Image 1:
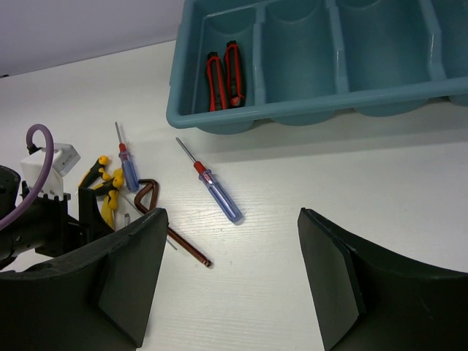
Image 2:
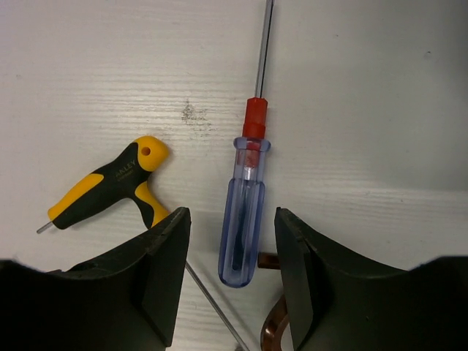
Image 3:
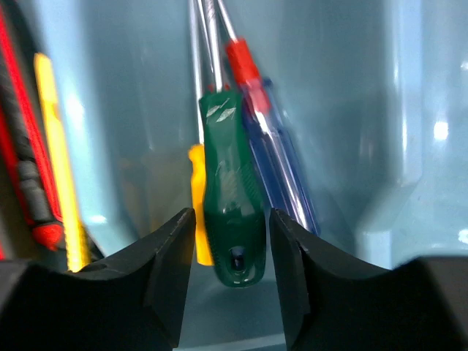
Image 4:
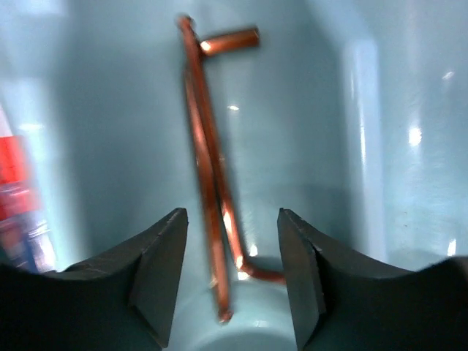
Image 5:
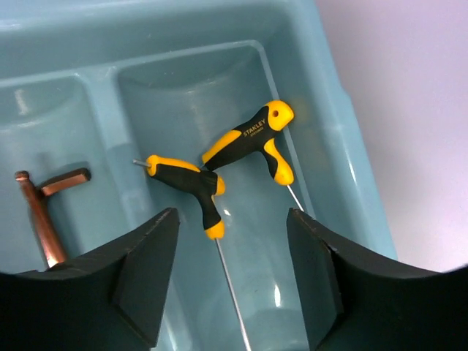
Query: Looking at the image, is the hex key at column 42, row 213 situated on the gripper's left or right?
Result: left
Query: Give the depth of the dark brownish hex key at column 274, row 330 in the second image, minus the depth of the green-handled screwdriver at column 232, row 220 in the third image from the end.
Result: 2.6 centimetres
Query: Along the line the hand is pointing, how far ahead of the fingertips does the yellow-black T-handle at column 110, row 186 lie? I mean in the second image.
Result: 2.0 centimetres
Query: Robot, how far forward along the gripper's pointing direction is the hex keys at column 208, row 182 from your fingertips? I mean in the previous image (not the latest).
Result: 2.7 centimetres
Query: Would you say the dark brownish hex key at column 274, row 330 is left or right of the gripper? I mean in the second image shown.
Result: right
